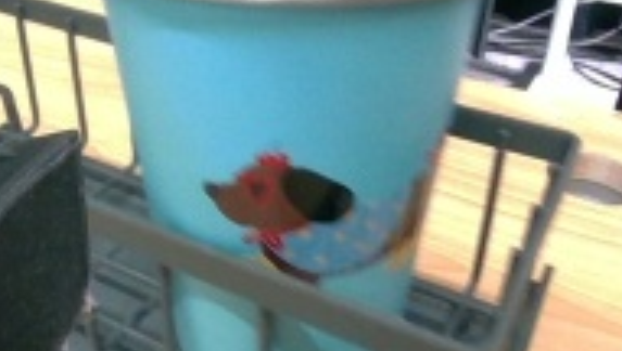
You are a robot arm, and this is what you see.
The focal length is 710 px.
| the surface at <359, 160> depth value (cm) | 13.3 |
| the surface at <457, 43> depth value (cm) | 13.6 |
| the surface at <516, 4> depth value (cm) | 195.7 |
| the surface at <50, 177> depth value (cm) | 8.2 |
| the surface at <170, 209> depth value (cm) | 15.2 |
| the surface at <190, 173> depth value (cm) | 14.0 |
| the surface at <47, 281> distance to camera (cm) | 8.2 |
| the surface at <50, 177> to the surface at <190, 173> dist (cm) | 5.9 |
